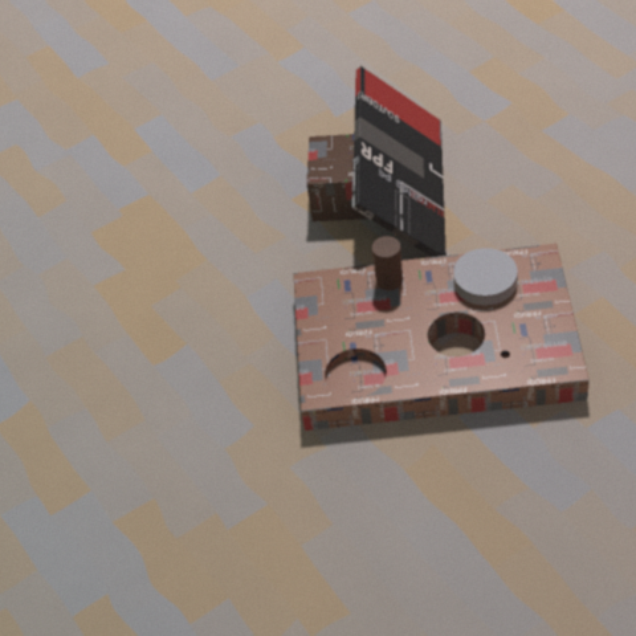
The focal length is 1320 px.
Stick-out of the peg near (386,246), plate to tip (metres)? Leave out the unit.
0.034

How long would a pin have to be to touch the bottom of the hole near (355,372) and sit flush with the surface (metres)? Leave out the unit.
0.008

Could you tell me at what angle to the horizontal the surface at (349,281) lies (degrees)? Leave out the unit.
0

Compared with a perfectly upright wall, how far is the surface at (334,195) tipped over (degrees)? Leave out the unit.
0

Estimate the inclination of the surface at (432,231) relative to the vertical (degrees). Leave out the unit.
44

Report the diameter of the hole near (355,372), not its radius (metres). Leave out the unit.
0.041

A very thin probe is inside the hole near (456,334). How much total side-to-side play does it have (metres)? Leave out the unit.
0.039

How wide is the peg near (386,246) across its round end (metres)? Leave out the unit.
0.019

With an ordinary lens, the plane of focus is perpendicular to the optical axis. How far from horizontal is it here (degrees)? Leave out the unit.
41

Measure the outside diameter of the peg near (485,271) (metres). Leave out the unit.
0.043

